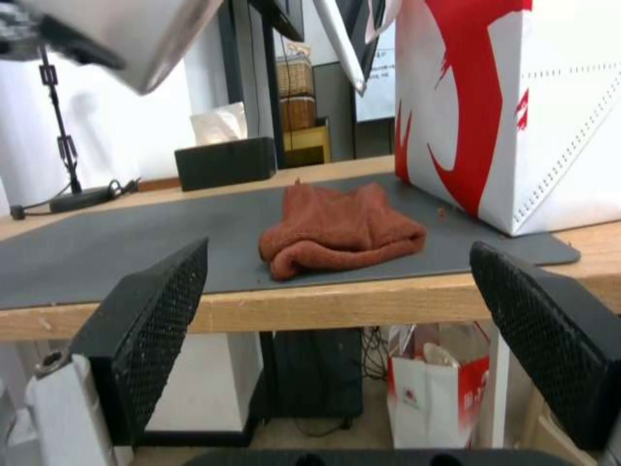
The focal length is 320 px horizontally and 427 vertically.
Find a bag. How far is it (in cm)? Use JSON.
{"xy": [438, 371], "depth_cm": 81.8}
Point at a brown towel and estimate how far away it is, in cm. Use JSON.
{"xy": [330, 230], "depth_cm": 25.7}
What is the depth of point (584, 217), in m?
0.252
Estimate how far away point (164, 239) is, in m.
0.395
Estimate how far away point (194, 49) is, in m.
0.932
